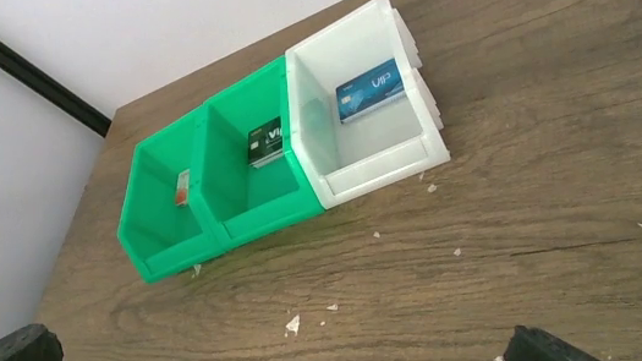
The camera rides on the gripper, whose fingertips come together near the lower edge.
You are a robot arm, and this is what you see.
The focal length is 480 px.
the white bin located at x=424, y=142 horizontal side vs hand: Right.
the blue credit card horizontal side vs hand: Right.
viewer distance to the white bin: 393mm.
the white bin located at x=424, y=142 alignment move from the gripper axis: Right: 118mm; down: 63mm.
